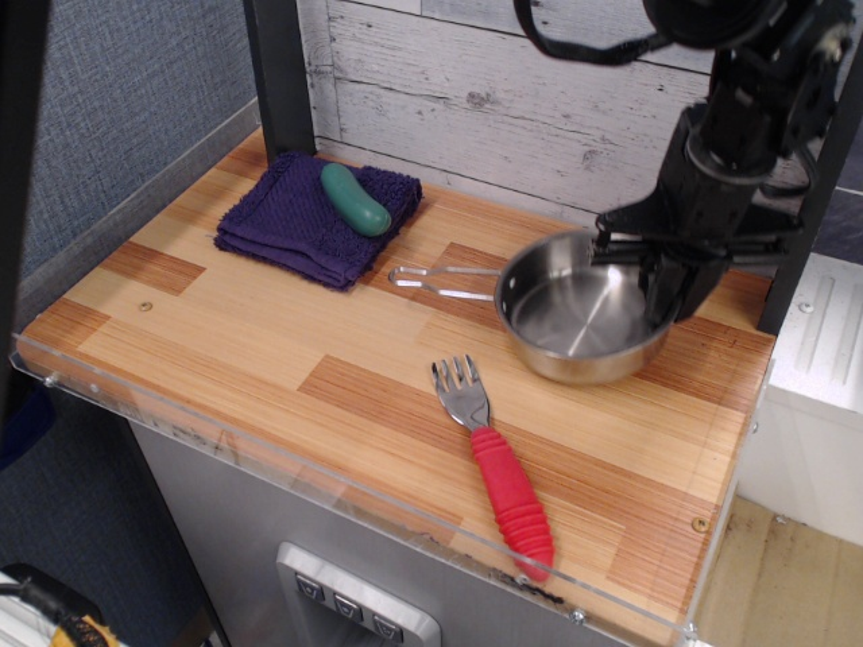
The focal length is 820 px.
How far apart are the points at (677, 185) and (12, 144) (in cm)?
33.1
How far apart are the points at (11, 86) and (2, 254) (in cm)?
2.9
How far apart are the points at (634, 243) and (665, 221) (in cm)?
2.1
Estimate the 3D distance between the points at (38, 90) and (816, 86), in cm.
29.5
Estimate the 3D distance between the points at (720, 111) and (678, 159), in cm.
4.7
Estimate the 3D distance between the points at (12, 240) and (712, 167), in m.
0.30
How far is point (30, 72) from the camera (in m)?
0.13
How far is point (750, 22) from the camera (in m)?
0.26
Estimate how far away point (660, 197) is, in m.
0.42
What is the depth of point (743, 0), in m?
0.25
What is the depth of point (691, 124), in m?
0.38
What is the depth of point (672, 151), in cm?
40.9
